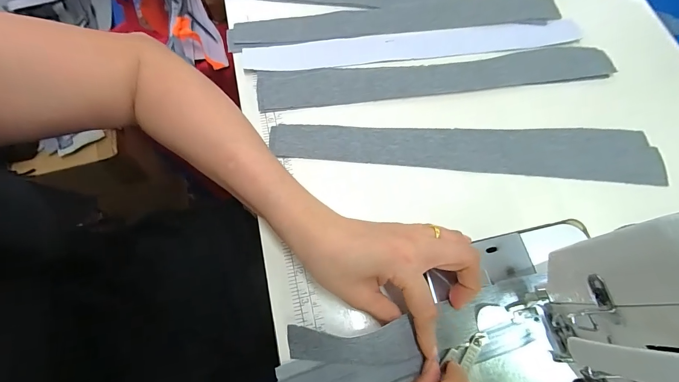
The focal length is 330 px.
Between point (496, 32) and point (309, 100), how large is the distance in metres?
0.243

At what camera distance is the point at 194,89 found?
27.9 centimetres

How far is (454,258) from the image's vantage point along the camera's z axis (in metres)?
0.246

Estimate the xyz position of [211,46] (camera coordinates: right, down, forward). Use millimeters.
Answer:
(-214, -241, 547)

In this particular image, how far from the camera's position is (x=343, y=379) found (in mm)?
260

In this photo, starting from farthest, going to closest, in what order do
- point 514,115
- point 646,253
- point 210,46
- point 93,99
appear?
point 210,46 > point 514,115 > point 93,99 > point 646,253

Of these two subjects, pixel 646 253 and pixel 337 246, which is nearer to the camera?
pixel 646 253

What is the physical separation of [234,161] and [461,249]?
19.3 centimetres

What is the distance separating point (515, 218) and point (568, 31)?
24.7 cm

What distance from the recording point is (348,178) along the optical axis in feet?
1.125

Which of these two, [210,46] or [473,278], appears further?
[210,46]

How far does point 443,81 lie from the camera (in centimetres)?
36.4

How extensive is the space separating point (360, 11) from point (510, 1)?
0.189 meters

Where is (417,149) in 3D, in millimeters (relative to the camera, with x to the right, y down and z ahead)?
(80, -42, 334)

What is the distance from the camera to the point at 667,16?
0.516 m

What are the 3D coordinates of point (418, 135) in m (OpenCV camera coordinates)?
(0.082, -0.057, 0.339)

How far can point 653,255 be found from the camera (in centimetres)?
12.6

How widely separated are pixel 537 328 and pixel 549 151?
0.174 meters

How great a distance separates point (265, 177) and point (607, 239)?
0.720ft

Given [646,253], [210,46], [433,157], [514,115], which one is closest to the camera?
[646,253]

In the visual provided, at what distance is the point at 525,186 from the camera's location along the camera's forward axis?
1.099 ft

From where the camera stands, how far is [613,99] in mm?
370
